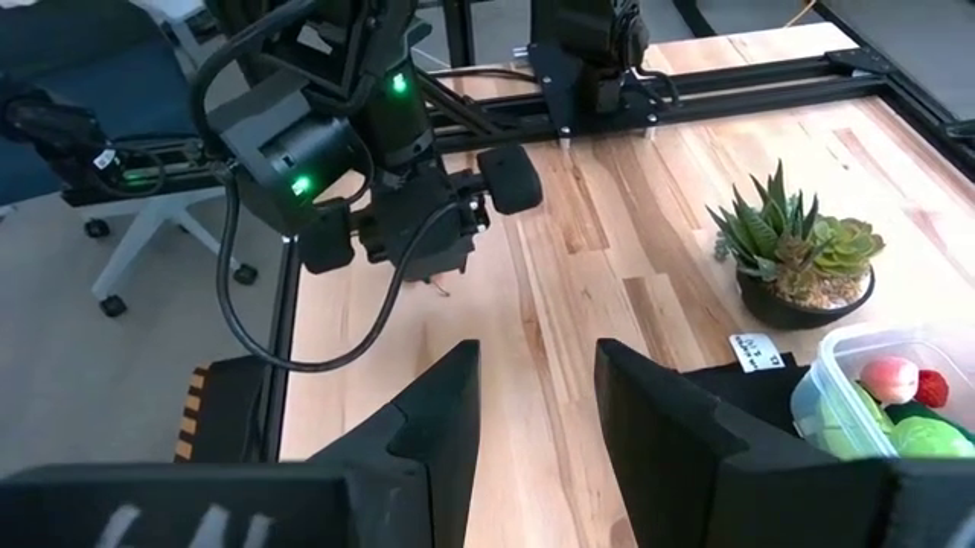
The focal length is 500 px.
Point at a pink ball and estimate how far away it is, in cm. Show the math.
Pixel: (888, 375)
Edges: (888, 356), (888, 402)
Size in the image = 402 − 356 = 46 px
Actual size ≈ 3.2 cm
Depth = focal length × actual size / size in the image = 500 × 3.2 / 46 = 34.8 cm
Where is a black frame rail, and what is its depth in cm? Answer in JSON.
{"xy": [844, 75], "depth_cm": 65.3}
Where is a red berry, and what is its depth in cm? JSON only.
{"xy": [933, 385], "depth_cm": 34.8}
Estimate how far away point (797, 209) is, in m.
0.384
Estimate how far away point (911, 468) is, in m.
0.035
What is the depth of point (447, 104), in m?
0.553
